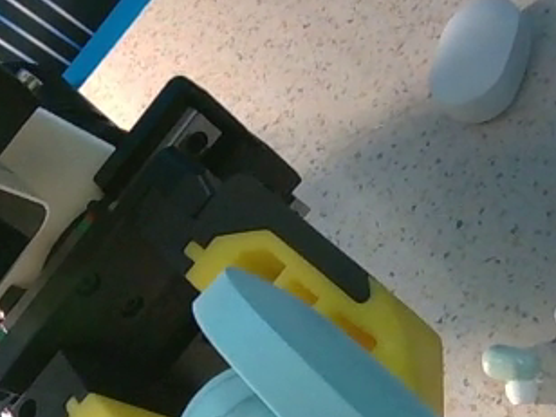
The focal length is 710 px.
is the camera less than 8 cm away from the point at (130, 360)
no

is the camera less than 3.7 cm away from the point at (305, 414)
no

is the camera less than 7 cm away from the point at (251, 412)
no

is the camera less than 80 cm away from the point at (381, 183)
yes

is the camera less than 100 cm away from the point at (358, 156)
yes

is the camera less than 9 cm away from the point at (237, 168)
no

